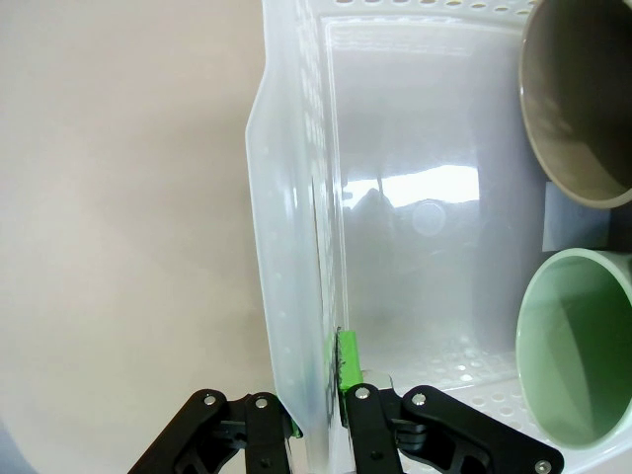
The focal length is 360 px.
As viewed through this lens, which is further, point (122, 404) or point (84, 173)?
point (122, 404)

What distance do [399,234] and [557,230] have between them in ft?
0.313

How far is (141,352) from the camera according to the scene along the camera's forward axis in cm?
19.3

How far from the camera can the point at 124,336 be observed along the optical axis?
0.627 ft

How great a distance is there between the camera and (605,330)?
0.150 meters

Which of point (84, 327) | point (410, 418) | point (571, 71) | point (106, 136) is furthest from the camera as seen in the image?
point (84, 327)

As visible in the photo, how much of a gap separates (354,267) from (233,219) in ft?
0.208

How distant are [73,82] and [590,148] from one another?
27.6 centimetres

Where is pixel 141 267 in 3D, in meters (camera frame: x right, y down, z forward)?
(-0.094, 0.013, 0.178)

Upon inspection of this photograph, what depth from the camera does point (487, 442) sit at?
0.073 metres

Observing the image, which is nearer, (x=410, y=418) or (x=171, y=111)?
(x=410, y=418)

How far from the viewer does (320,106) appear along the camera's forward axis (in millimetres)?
156

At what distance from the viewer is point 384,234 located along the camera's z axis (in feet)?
0.573

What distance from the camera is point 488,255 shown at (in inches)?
6.92

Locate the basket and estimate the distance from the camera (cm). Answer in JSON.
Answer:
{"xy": [295, 248], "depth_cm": 8.6}

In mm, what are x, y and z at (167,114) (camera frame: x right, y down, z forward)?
(-72, -62, 156)

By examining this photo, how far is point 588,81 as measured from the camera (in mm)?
130

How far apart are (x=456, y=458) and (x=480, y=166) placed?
5.42 inches
